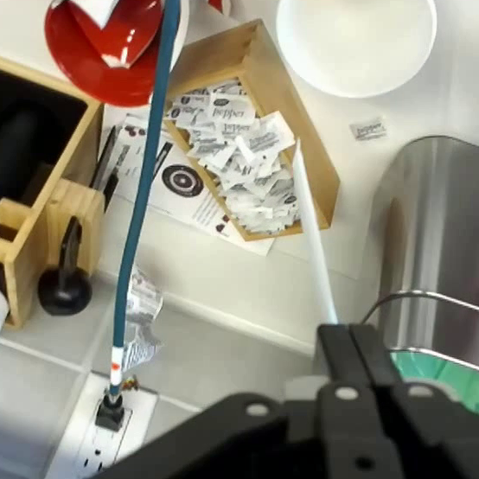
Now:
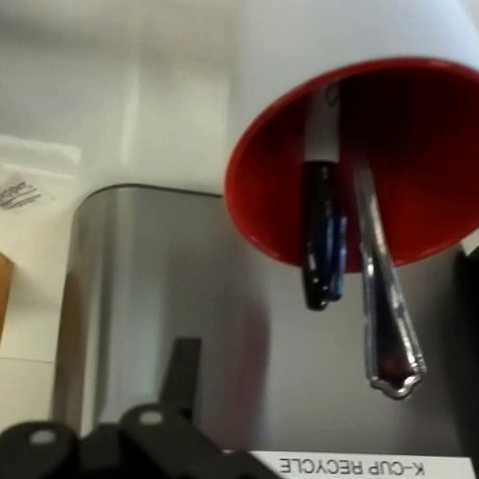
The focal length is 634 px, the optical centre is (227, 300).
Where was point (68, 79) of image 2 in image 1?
[443, 64]
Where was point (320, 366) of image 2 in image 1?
out of view
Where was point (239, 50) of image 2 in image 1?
out of view
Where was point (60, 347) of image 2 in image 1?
[391, 224]
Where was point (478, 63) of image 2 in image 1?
out of view
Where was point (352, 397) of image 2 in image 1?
out of view
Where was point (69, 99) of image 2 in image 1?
[437, 76]
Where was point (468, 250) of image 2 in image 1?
out of view
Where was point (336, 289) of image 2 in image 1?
out of view
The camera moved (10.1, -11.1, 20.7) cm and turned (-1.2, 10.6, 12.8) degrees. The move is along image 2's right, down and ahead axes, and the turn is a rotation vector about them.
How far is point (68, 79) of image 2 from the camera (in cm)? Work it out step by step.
In image 1: (443, 64)
Lens distortion: small
Corrected for the turn = (443, 64) rotated by (1.2, -10.6, -12.8) degrees = (264, 30)
Parallax in x = 264 − 68 = 196 px
Pixels from centre = 264 − 227 = 37 px
Depth = (focal length × move right − pixels from centre × move ahead) / parallax = (634 × 10.1 − 37 × 20.7) / 196 = (6403.4 − 765.9) / 196 = 5637.5 / 196 = 28.8 cm
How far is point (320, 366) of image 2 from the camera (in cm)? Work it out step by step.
In image 1: out of view, so can't triangulate
Depth ≈ 30.6 cm
